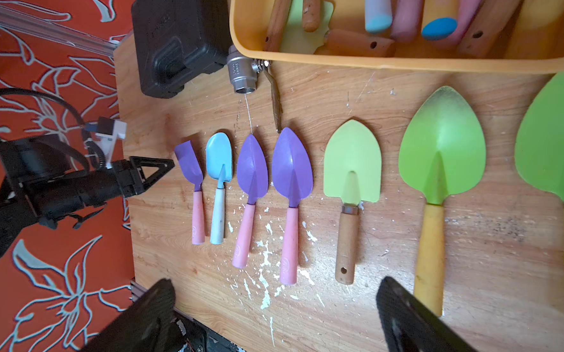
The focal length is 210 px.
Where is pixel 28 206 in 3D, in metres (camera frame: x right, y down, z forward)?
(-0.383, 0.043, 0.313)

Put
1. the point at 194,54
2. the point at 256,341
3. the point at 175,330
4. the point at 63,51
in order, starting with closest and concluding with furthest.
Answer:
the point at 194,54 < the point at 256,341 < the point at 175,330 < the point at 63,51

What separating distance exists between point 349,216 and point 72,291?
81.7cm

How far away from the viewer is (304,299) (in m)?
0.345

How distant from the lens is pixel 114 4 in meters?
0.513

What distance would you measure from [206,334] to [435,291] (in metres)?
0.501

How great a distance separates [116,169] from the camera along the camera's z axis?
1.267 ft

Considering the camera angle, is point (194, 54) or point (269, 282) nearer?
point (194, 54)

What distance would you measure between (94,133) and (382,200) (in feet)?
1.662

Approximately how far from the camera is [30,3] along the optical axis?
1.577 feet

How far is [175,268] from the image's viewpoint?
0.558 metres

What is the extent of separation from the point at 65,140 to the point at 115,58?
278 millimetres

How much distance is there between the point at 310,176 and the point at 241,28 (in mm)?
215

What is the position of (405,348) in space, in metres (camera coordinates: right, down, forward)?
(0.046, 0.060, 0.084)

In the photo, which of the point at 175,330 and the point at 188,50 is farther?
the point at 175,330

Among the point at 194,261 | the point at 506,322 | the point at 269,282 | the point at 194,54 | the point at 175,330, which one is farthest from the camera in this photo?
the point at 175,330

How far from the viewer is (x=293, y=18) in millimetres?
296

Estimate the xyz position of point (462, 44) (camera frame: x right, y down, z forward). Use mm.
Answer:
(157, -106, 186)

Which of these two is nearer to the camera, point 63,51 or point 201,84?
point 201,84

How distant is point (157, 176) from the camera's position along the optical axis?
1.439ft

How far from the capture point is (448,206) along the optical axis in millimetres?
232

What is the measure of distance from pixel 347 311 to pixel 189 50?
1.457 ft

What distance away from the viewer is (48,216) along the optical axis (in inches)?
13.17
